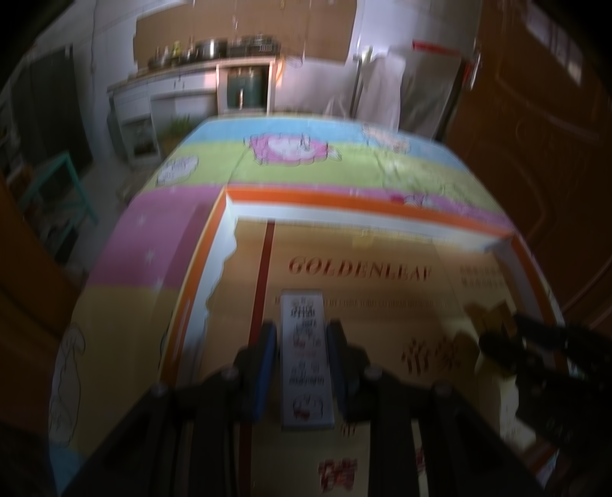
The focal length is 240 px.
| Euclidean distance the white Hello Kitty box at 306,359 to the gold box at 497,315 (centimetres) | 15 |
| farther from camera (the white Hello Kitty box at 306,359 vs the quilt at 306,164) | quilt |
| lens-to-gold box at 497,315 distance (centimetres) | 13 |
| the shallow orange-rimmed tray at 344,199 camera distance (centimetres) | 17 |
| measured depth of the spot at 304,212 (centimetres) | 18 |
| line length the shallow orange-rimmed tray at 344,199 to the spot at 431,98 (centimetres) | 140 |
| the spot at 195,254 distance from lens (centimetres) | 12 |
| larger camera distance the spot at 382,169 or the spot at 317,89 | spot at 317,89 |
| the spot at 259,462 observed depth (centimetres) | 9 |
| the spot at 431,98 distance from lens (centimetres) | 94 |
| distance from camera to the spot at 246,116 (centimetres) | 39 |
